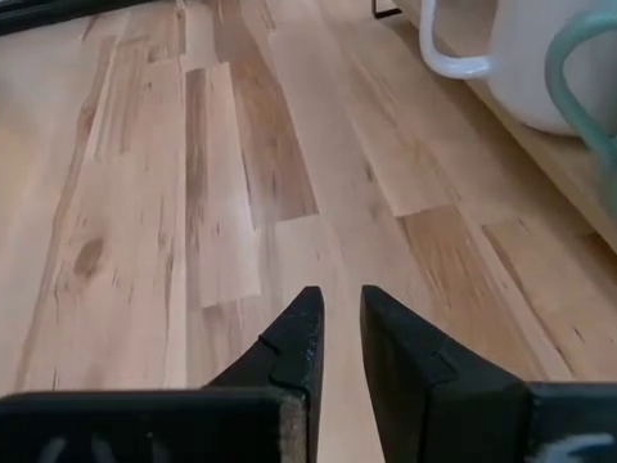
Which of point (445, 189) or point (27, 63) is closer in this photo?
point (445, 189)

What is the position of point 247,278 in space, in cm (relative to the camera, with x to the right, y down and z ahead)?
(-3.6, 2.7, 24.3)

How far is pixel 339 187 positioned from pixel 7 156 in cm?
30.2

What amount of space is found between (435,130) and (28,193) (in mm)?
317

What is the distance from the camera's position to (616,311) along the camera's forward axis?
201 millimetres

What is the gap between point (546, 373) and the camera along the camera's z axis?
187mm

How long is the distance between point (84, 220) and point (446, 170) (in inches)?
10.04

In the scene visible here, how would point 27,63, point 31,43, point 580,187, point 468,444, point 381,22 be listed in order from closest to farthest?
1. point 468,444
2. point 580,187
3. point 381,22
4. point 27,63
5. point 31,43

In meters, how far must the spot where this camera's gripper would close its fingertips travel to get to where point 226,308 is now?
0.137

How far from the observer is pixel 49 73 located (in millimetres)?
460

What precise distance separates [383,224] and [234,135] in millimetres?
151

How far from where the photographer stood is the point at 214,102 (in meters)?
0.374

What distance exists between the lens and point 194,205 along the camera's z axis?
290 mm

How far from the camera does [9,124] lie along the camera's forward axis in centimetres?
40.0

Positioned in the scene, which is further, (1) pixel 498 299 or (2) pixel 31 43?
(2) pixel 31 43

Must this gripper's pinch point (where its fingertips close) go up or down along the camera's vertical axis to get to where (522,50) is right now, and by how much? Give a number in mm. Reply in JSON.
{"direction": "up", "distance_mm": 106}

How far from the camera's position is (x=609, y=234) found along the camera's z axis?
7.35 inches

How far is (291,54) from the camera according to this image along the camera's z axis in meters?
0.411

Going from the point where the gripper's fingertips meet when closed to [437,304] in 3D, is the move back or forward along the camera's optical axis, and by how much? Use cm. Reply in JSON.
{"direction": "forward", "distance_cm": 10.8}

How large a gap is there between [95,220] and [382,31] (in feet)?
1.052

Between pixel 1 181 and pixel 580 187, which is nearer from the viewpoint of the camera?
pixel 580 187

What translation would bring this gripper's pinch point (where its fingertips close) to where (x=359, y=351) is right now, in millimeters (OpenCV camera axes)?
(15, 40, 97)

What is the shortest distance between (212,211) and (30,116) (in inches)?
10.25

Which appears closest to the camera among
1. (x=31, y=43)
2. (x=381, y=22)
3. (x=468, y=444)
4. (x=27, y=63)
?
(x=468, y=444)

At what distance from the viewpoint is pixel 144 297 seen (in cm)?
24.4

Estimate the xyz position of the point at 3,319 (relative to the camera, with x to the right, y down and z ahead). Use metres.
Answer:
(-0.184, 0.053, 0.247)

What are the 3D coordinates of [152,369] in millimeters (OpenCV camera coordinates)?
(-81, 71, 214)
